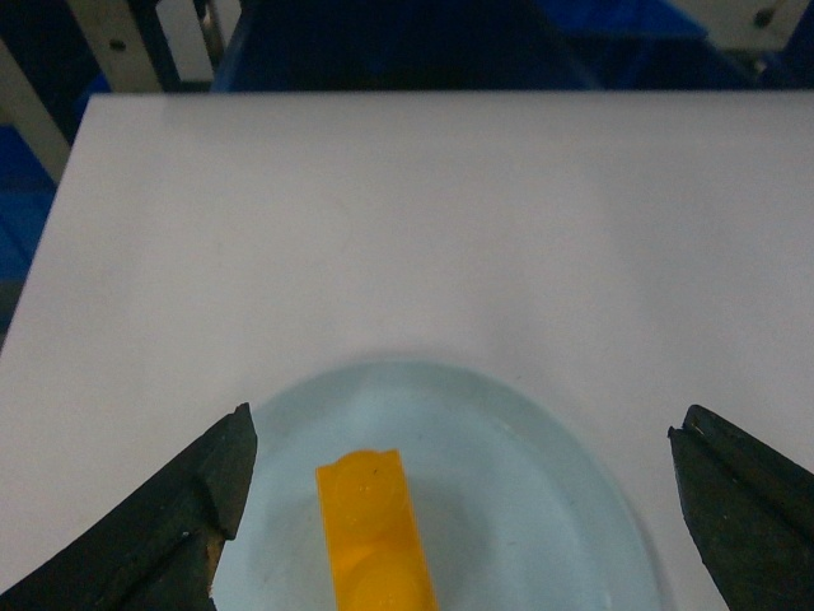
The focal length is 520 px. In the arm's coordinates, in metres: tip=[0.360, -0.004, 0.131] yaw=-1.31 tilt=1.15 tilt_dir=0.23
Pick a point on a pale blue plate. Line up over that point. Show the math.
Pale blue plate: at (534, 446)
Going straight down, the gripper lands at: (429, 559)
Offset right in the picture ≈ 0.047 m
Offset up in the picture ≈ 0.042 m
Picture right, in the arm's axes = (cos(yaw), sin(yaw)) = (cos(-1.31), sin(-1.31)) = (0.258, -0.966)
Picture up, in the arm's axes = (-sin(yaw), cos(yaw)) = (0.966, 0.258)
Move = offset right · picture right + offset up · picture up = 0.047 · (0.258, -0.966) + 0.042 · (0.966, 0.258) = (0.053, -0.035) m
New position = tip + move = (0.360, -0.004) + (0.053, -0.035) = (0.413, -0.039) m
Length of the move = √(0.053² + (-0.035)²) = 0.064 m
Lined up before the move (within 0.02 m)? 0.064 ≥ 0.02, so no
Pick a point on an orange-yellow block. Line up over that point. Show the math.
Orange-yellow block: at (375, 527)
Going straight down, the gripper lands at: (429, 559)
Offset right in the picture ≈ -0.019 m
Offset up in the picture ≈ -0.001 m
Picture right, in the arm's axes = (cos(yaw), sin(yaw)) = (cos(-1.31), sin(-1.31)) = (0.258, -0.966)
Picture up, in the arm's axes = (-sin(yaw), cos(yaw)) = (0.966, 0.258)
Move = offset right · picture right + offset up · picture up = -0.019 · (0.258, -0.966) + (-0.001) · (0.966, 0.258) = (-0.006, 0.018) m
New position = tip + move = (0.360, -0.004) + (-0.006, 0.018) = (0.354, 0.014) m
Length of the move = √((-0.006)² + 0.018²) = 0.019 m
Lined up before the move (within 0.02 m)? 0.019 < 0.02, so yes
